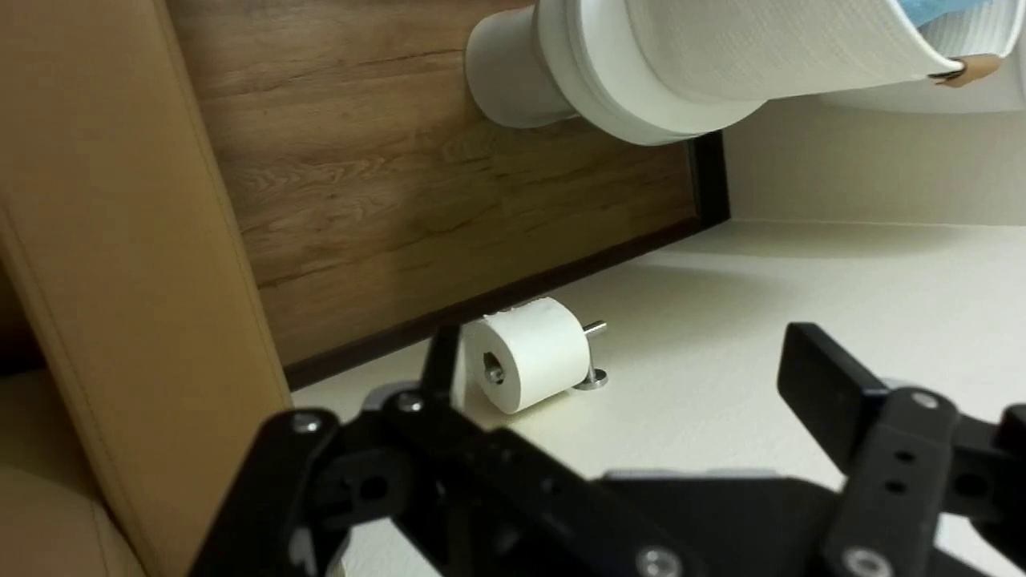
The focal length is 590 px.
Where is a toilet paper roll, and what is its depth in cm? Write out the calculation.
Position in the image: (529, 339)
Edges: (507, 311), (546, 397)
Span in the image = sqrt((546 - 507)**2 + (397 - 311)**2) = 94 px
Physical span ~ 11.2 cm
Depth = focal length * physical span / span in the image = 590 * 11.2 / 94 = 70.3 cm
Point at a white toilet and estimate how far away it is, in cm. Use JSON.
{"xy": [668, 66], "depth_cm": 79.8}
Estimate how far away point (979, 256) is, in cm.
95.8
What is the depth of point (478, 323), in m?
0.71
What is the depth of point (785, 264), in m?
1.12
